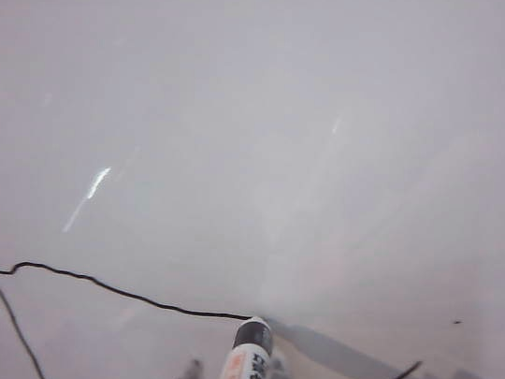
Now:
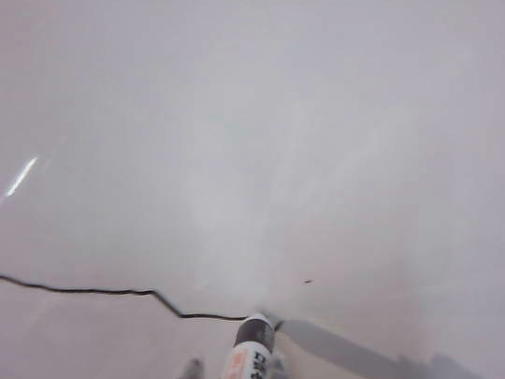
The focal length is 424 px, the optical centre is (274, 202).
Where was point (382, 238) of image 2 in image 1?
out of view
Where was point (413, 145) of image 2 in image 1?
out of view
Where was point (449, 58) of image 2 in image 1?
out of view
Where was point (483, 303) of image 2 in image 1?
out of view
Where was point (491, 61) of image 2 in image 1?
out of view
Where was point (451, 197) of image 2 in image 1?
out of view
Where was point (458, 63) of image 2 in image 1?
out of view
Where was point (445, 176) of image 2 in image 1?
out of view
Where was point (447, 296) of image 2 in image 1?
out of view
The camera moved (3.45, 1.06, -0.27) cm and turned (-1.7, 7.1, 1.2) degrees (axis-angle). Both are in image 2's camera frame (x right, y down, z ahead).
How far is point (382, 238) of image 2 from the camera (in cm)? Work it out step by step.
Match in image 1: out of view, so can't triangulate
Depth by eye ~ 17.6 cm
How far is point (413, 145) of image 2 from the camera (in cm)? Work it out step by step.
Match in image 1: out of view, so can't triangulate
Depth by eye ~ 15.6 cm
